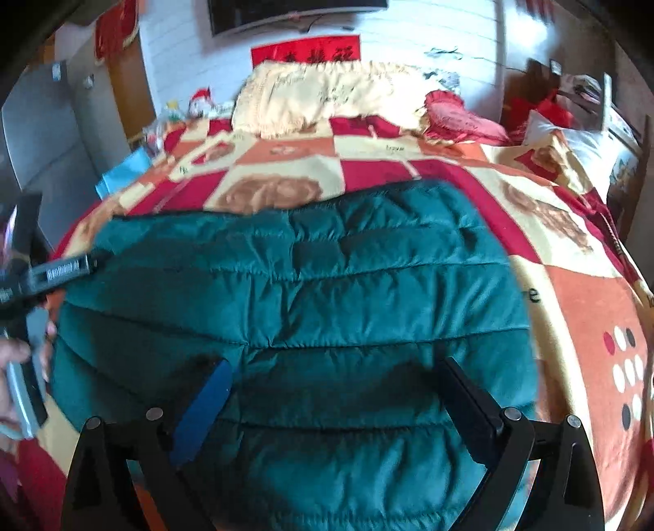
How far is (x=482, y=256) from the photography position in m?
0.143

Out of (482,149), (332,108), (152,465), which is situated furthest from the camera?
(332,108)

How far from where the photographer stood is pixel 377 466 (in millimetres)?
86

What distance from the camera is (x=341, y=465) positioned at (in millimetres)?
86

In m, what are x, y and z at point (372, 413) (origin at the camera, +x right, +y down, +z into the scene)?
(0.019, 0.054, 0.101)

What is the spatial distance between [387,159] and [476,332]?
0.456 m

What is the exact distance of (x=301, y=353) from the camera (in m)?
0.120

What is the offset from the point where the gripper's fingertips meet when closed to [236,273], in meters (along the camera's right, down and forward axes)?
(-0.057, -0.046, 0.015)

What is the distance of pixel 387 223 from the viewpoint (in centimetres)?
16.5

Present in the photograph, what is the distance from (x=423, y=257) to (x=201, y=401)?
0.136 meters

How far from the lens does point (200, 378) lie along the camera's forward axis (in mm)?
88

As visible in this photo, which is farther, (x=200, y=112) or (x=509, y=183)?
(x=200, y=112)

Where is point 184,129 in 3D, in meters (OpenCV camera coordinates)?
(-0.567, -0.629, 0.722)

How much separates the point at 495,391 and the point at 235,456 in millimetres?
127

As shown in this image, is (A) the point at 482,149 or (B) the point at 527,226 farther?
(A) the point at 482,149

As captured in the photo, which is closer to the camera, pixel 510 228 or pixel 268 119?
pixel 510 228

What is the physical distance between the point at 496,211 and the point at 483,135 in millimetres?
521

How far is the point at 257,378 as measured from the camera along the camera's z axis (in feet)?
0.370

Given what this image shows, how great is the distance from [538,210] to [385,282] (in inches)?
16.51

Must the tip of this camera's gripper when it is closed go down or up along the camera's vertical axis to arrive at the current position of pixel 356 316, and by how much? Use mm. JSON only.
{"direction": "up", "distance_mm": 23}

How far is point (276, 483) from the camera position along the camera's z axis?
81 millimetres

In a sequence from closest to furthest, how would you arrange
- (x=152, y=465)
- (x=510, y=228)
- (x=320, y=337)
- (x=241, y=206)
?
(x=152, y=465) < (x=320, y=337) < (x=510, y=228) < (x=241, y=206)

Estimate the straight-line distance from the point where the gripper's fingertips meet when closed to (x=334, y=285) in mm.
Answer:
40

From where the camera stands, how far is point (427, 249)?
14.5 cm

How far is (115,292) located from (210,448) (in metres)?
0.133

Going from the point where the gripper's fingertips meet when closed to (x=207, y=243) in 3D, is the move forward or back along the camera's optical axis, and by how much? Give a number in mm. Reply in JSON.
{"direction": "forward", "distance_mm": 35}

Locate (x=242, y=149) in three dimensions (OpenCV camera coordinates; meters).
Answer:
(-0.258, -0.416, 0.632)
